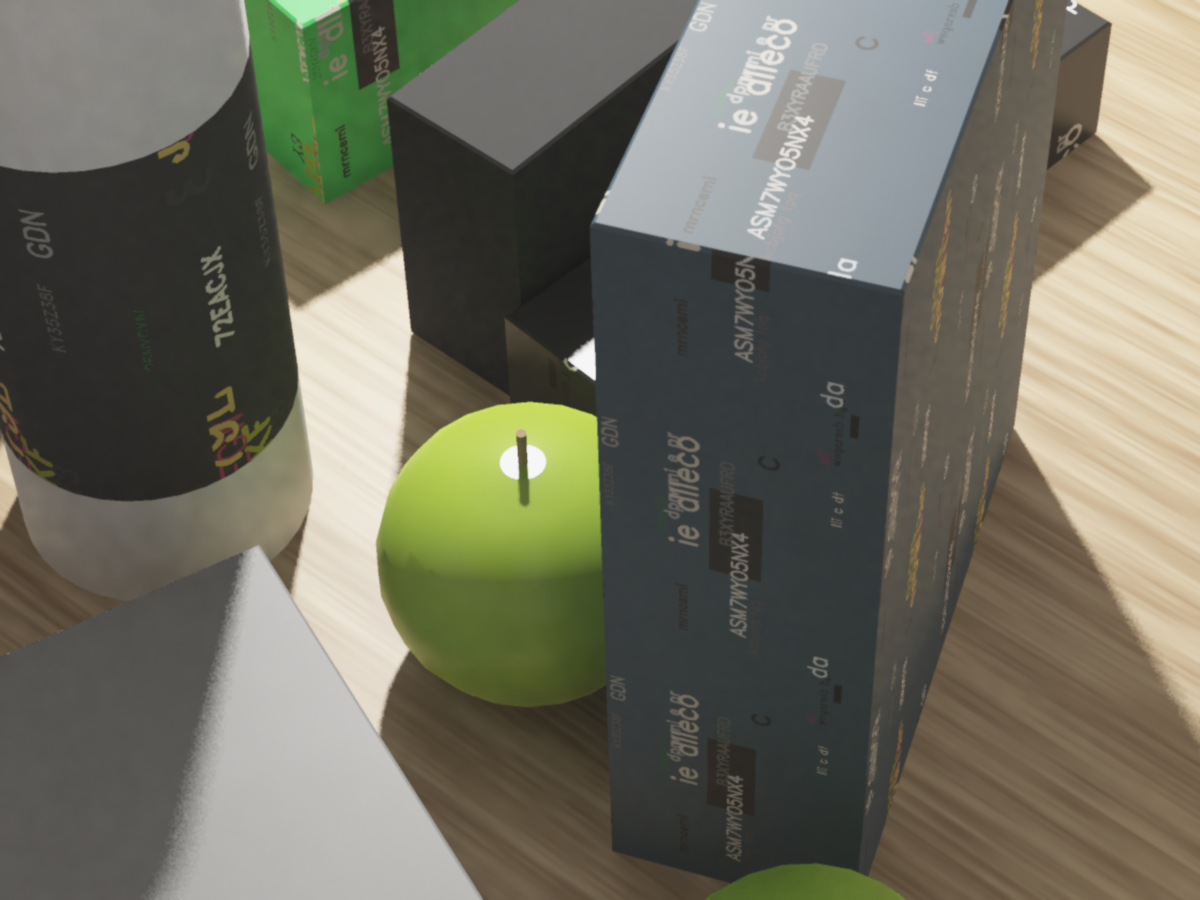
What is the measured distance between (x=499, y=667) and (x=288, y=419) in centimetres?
9.4

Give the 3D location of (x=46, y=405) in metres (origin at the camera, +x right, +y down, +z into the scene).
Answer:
(-0.131, -0.011, 0.698)

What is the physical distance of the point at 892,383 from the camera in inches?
21.46

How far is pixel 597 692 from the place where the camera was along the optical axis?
0.728 m

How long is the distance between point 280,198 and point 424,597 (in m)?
0.197

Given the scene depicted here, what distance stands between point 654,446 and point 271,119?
0.296 meters

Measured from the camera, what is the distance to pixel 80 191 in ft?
2.102

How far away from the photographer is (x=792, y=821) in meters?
0.662

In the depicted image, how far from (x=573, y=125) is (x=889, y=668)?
0.577 feet

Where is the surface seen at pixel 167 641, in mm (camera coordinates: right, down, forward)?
(-98, 44, 672)

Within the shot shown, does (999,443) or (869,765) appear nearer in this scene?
(869,765)

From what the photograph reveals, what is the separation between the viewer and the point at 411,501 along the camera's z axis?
693mm

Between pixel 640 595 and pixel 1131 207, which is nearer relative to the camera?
pixel 640 595

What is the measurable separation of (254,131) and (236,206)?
18 mm

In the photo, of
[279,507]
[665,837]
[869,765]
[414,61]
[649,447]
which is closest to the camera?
[649,447]

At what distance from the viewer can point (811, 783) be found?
2.128ft

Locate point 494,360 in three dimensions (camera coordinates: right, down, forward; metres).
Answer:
(-0.028, -0.024, 0.786)

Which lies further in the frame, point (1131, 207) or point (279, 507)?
point (1131, 207)

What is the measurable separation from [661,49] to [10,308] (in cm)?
18.3

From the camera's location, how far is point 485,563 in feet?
2.225

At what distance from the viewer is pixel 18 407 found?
2.319 ft

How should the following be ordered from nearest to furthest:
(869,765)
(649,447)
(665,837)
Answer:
(649,447)
(869,765)
(665,837)

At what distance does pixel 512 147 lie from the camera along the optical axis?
2.395 feet
